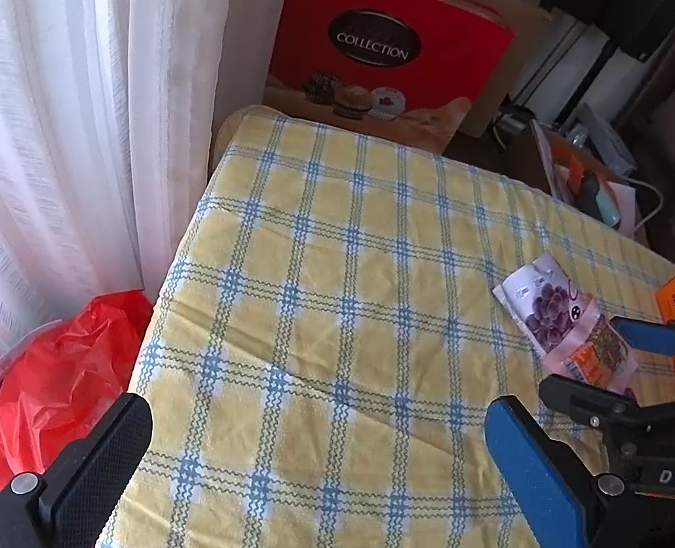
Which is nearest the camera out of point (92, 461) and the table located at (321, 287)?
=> Point (92, 461)
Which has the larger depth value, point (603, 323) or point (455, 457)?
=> Point (603, 323)
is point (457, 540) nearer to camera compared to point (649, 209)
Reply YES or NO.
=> YES
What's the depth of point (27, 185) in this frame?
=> 0.191m
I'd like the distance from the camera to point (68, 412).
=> 0.206m
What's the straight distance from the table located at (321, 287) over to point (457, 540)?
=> 0.139m
